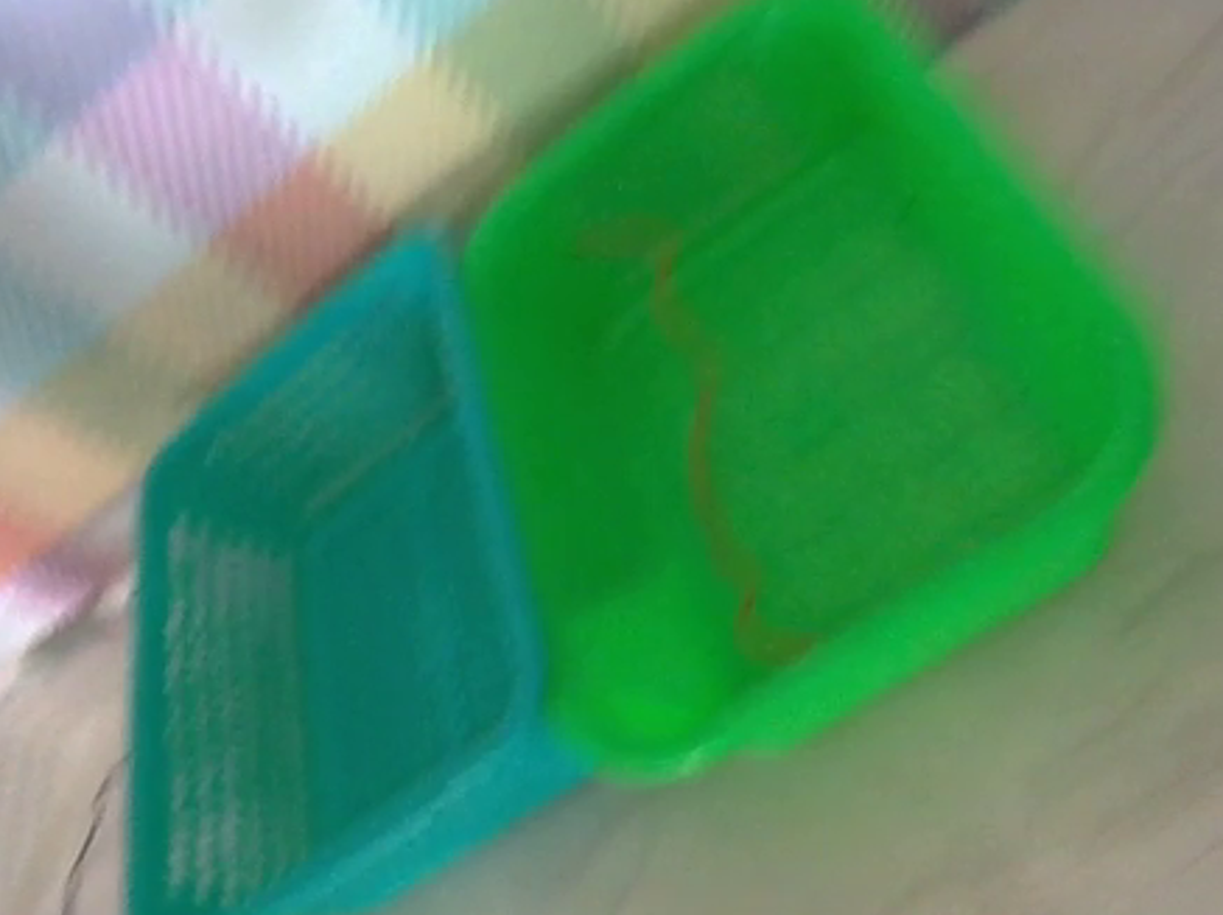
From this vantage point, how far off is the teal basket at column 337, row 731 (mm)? 643 millimeters
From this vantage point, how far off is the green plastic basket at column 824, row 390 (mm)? 549 millimeters
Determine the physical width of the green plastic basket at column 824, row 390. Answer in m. 0.251 meters
